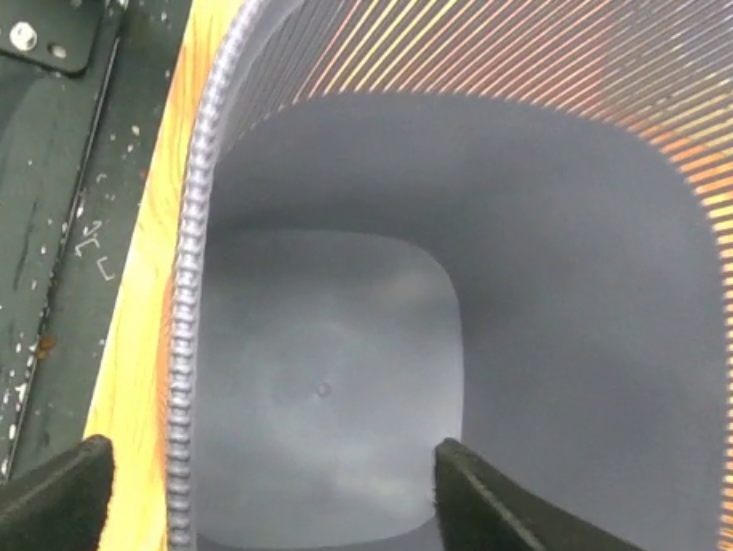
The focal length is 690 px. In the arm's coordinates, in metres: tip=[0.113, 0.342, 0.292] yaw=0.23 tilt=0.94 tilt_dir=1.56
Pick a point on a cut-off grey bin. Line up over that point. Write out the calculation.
Cut-off grey bin: at (581, 231)
Going straight down, the gripper lands at: (148, 410)
Gap right in the picture ≈ 0.183 m
Gap up in the picture ≈ 0.087 m
Picture right, in the arm's axes = (cos(yaw), sin(yaw)) = (cos(0.23), sin(0.23)) = (0.974, 0.228)
Picture up, in the arm's axes = (-sin(yaw), cos(yaw)) = (-0.228, 0.974)
Move = gap right × picture right + gap up × picture up = 0.183 × (0.974, 0.228) + 0.087 × (-0.228, 0.974) = (0.158, 0.126) m
Goal = tip + move = (0.113, 0.342) + (0.158, 0.126) = (0.271, 0.468) m
Distance to move = √(0.158² + 0.126²) = 0.202 m
Lined up to begin with (within 0.02 m)? 0.202 ≥ 0.02, so no
